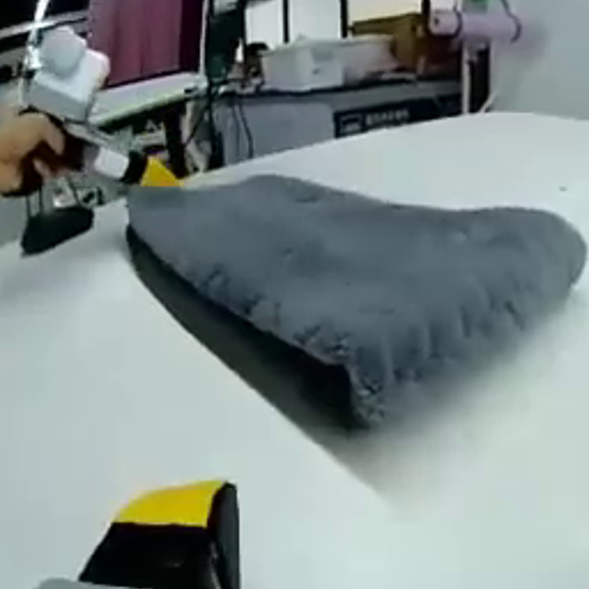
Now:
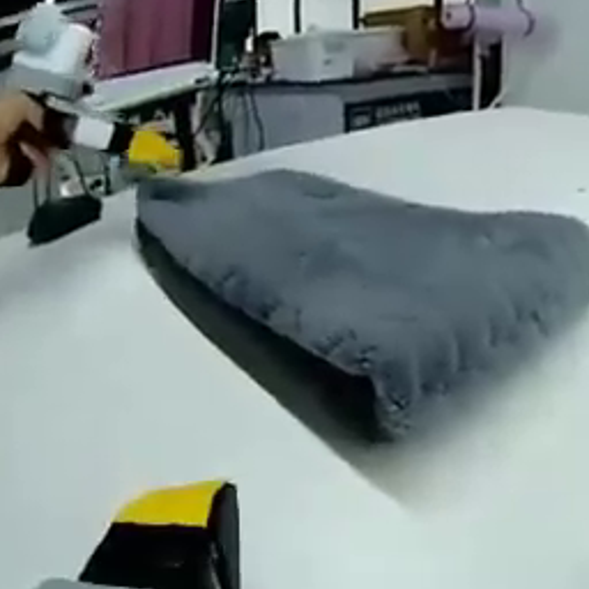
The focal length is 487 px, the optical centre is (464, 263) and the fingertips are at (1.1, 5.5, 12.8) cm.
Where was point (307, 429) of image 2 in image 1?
[289, 421]
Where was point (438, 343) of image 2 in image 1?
[411, 331]
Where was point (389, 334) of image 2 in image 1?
[366, 325]
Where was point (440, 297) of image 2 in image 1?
[418, 291]
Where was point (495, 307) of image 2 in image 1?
[469, 295]
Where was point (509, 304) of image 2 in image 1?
[484, 293]
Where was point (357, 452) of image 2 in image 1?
[337, 441]
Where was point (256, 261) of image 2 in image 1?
[240, 260]
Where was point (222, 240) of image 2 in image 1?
[208, 242]
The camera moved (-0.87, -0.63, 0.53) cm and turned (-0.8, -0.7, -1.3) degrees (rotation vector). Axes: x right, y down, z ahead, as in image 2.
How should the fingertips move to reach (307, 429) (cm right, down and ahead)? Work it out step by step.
Same point in image 1: (289, 421)
Lens distortion: large, but it has little effect on this depth
Without the rotation = (289, 421) rotated by (0.8, 0.7, 1.3) degrees = (293, 409)
Parallax in y = 409 − 429 = -20 px
Pixels from centre = 409 − 263 = 146 px
Depth = (focal length × move down − pixels from centre × move ahead) ÷ parallax = (487 × (-0.63) − 146 × 0.53) ÷ (-20) = (-306.81 − 77.38) ÷ (-20) = -384.19 ÷ (-20) = 19.2 cm
Right of the camera ≈ -6.7 cm
Down from the camera ≈ 7.1 cm
From the fingertips = (right, down, depth) − fingertips = (-6.7, 7.1, 19.2) − (1.1, 5.5, 12.8) = (-7.8, 1.6, 6.4) cm
Is that point where the fingertips would close? no
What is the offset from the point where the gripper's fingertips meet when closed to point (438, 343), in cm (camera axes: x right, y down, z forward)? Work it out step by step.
Same point in image 1: (411, 331)
Lens distortion: small
Without the rotation = (411, 331) rotated by (0.8, 0.7, 1.3) degrees = (416, 323)
Parallax in x = 416 − 438 = -22 px
Pixels from centre = 416 − 464 = -48 px
Depth = (focal length × move right − pixels from centre × move ahead) ÷ parallax = (487 × (-0.87) − (-48) × 0.53) ÷ (-22) = (-423.69 − (-25.44)) ÷ (-22) = -398.25 ÷ (-22) = 18.1 cm
Right of the camera = (x − centre x) × depth ÷ focal length = (438 − 464) × 18.1 ÷ 487 = -1.0 cm
Down from the camera = (y − centre y) × depth ÷ focal length = (343 − 263) × 18.1 ÷ 487 = 3.0 cm
From the fingertips = (right, down, depth) − fingertips = (-1.0, 3.0, 18.1) − (1.1, 5.5, 12.8) = (-2.1, -2.5, 5.3) cm
Is that point where the fingertips would close? no
